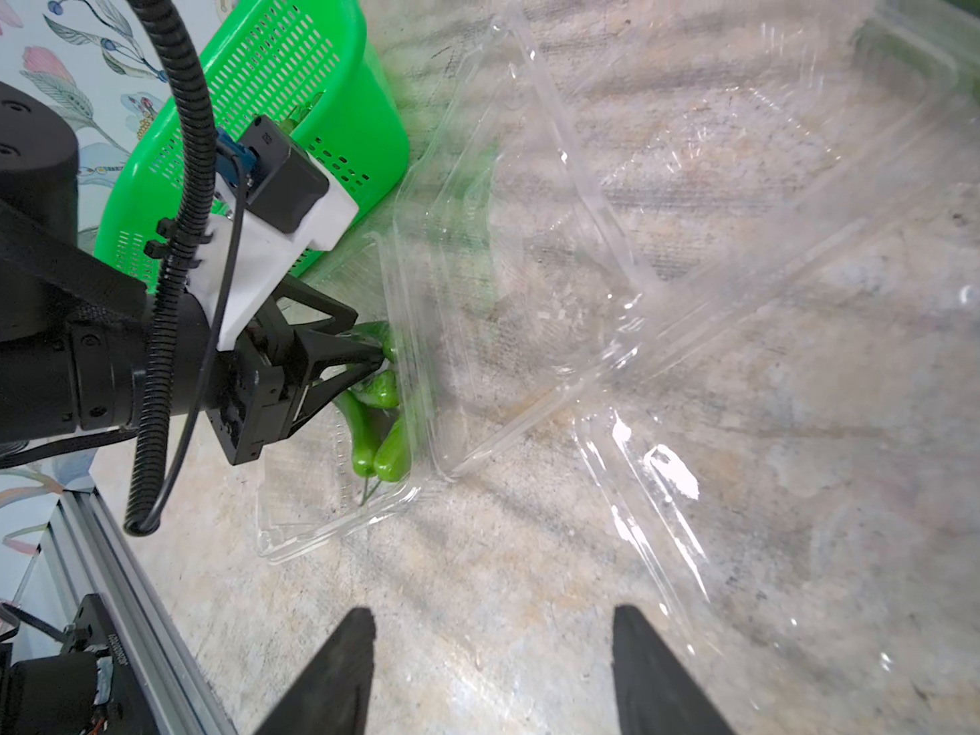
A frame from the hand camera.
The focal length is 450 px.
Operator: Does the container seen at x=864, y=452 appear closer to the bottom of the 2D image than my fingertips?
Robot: No.
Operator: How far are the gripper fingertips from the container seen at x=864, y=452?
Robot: Around 167 millimetres to the container seen at x=864, y=452.
